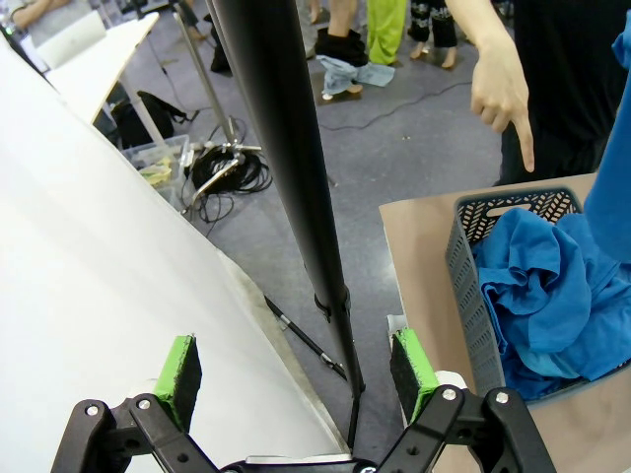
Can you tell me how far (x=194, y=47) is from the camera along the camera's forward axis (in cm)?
121.3

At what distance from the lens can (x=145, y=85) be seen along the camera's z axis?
2592 mm

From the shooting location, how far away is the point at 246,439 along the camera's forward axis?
0.565m

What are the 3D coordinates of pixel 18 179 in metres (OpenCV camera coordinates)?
(-0.411, -0.089, 0.381)

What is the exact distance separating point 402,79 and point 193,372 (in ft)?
7.866

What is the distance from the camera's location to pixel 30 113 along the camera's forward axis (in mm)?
517

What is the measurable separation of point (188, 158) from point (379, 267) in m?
1.198

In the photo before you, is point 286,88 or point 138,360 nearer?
point 286,88

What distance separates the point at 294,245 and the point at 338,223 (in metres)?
0.235

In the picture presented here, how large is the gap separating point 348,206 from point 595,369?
4.691 ft

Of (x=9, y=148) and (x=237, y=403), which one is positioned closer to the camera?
(x=9, y=148)

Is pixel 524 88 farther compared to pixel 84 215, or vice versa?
pixel 84 215

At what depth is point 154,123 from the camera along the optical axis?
1.980 m

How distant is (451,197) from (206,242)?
110.6cm

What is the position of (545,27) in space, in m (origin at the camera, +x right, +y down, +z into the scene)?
(0.507, -0.463, 0.543)

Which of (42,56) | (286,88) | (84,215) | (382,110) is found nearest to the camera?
(286,88)

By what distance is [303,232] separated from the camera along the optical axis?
19.5 centimetres

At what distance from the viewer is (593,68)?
0.548 m

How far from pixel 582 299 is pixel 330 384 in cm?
112.9

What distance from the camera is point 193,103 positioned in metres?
2.312

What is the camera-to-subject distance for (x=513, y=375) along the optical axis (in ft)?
1.413

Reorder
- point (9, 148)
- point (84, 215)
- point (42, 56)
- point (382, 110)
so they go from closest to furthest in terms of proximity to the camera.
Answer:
point (9, 148) → point (84, 215) → point (42, 56) → point (382, 110)

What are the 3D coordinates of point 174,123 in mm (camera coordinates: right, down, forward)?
(-918, -812, 2228)
